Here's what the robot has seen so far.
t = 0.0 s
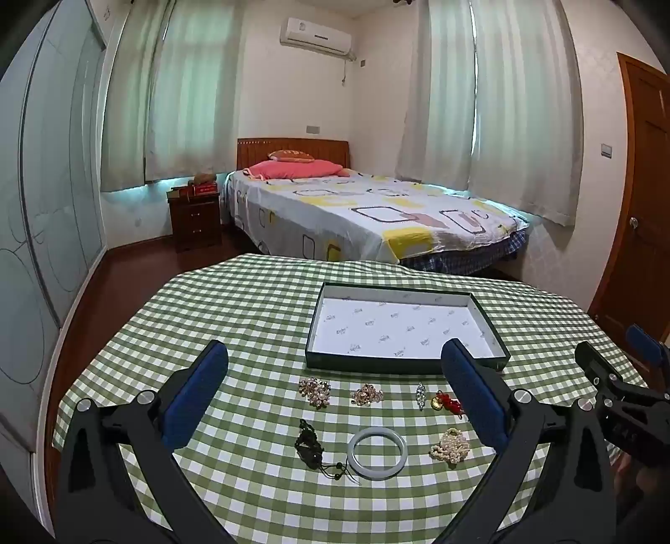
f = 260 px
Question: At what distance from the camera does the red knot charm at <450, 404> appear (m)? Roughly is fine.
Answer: 0.29

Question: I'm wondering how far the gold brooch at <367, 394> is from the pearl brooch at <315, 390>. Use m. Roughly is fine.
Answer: 0.07

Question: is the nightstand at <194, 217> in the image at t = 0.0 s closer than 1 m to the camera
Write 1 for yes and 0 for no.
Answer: 0

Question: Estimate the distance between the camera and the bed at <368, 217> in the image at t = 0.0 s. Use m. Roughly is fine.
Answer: 0.91

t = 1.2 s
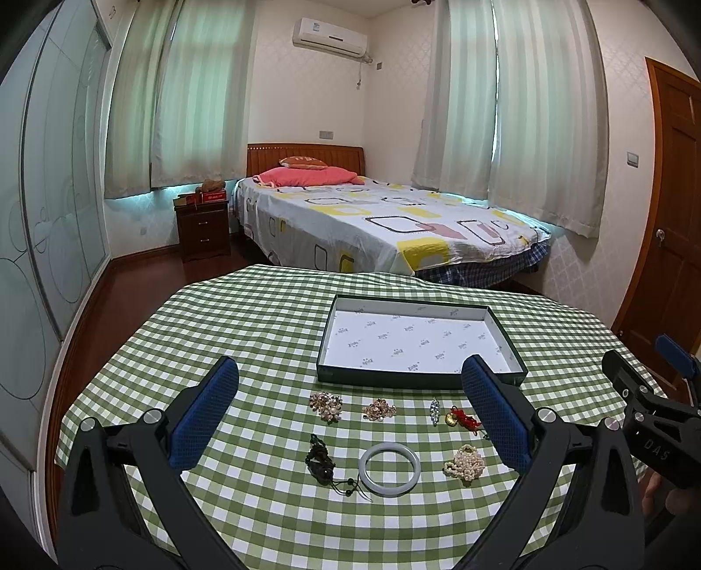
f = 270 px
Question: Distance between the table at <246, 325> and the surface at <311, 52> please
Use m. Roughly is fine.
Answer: 2.99

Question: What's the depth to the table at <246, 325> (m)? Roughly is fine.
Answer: 0.48

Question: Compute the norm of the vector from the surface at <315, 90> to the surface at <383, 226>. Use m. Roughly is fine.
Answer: 2.37

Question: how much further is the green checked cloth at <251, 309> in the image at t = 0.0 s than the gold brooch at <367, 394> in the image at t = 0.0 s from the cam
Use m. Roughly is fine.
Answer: 0.17

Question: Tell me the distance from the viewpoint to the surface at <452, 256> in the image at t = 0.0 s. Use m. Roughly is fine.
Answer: 0.96

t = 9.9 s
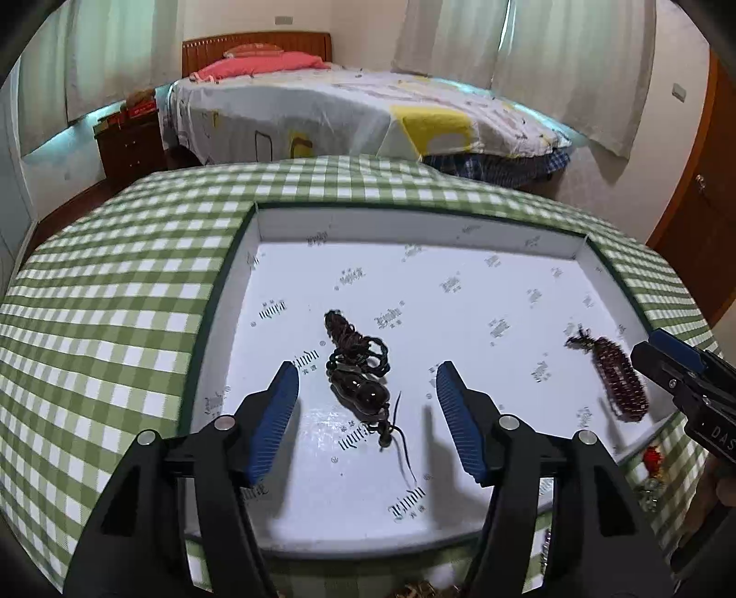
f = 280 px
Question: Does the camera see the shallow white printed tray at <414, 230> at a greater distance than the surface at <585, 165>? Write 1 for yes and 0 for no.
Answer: 0

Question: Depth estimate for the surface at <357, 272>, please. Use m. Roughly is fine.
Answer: 0.20

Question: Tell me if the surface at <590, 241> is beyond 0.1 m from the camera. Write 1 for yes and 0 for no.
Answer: 1

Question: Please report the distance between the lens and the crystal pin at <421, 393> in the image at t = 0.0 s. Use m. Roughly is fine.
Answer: 0.32

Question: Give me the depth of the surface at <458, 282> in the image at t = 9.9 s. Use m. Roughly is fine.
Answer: 0.21

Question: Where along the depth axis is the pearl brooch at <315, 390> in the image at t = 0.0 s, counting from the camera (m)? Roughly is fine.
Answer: 0.32

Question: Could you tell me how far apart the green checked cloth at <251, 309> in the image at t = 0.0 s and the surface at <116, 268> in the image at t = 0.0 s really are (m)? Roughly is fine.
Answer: 2.07

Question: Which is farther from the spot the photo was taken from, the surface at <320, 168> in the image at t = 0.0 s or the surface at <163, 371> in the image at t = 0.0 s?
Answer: surface at <320, 168> in the image at t = 0.0 s

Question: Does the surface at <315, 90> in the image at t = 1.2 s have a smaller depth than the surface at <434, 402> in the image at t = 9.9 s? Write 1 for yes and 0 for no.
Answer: 0

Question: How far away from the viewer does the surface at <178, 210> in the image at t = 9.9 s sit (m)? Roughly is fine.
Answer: 0.24

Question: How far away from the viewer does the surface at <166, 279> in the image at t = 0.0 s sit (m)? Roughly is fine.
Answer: 1.54

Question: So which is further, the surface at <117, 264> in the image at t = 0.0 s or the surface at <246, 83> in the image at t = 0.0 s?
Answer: surface at <246, 83> in the image at t = 0.0 s

